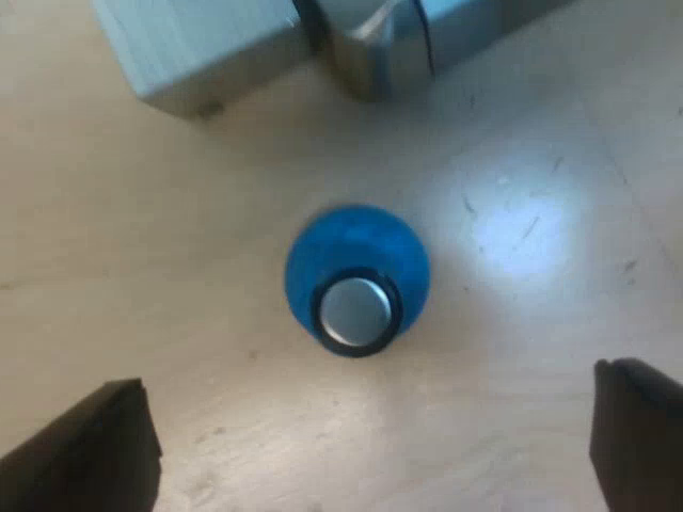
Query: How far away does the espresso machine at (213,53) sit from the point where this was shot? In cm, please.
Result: The depth is 18.2 centimeters.
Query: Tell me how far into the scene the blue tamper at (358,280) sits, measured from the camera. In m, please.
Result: Maybe 0.166 meters.
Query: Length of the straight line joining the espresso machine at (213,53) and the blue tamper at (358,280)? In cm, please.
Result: ~7.7 centimeters
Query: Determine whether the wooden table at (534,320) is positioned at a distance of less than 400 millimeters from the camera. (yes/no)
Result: yes
